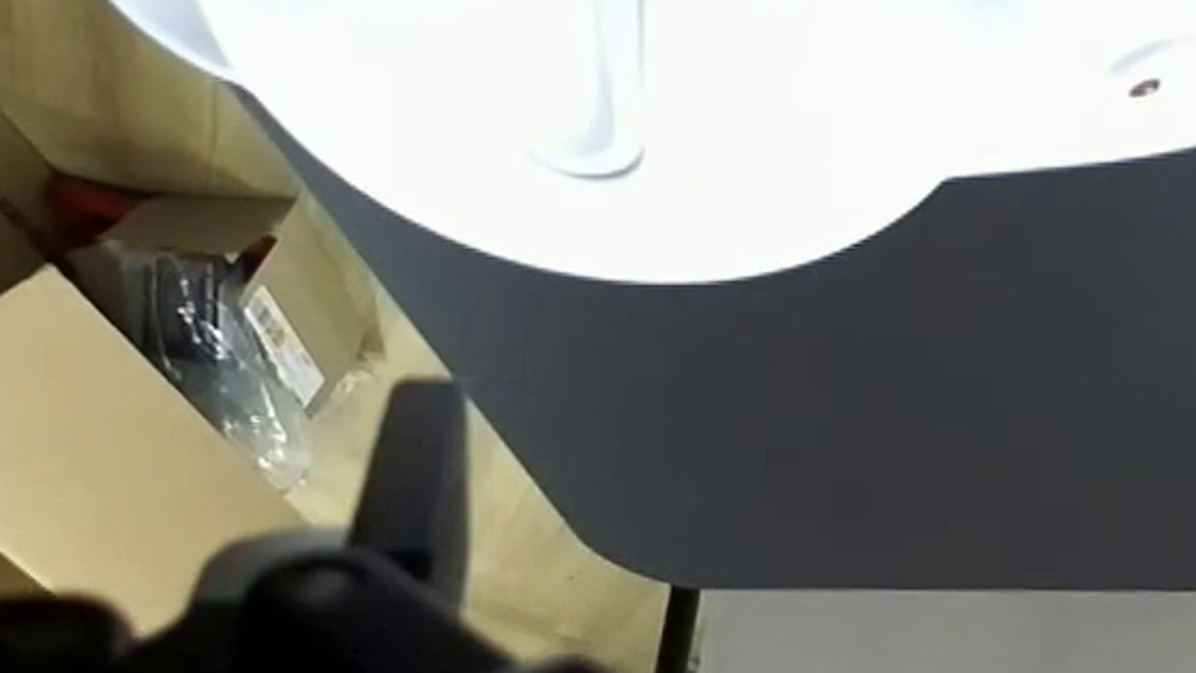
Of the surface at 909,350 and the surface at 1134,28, the surface at 1134,28 is higher.
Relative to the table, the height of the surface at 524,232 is 180 millimetres.
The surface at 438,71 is 182 millimetres above the table.
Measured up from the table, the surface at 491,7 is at 183 millimetres.
